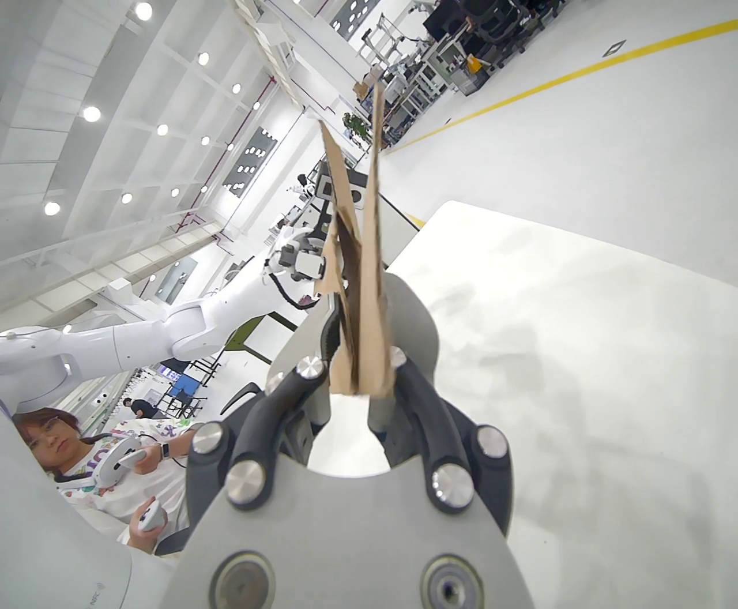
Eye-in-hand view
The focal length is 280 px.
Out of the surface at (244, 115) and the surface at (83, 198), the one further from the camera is the surface at (244, 115).
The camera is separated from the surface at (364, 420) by 1.4 feet.
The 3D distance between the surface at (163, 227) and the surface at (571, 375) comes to 23.9 feet.
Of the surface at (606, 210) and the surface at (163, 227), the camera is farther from the surface at (163, 227).
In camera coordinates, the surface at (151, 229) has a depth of 18.5 feet.
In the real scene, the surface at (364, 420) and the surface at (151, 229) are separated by 22.9 feet, point to point.
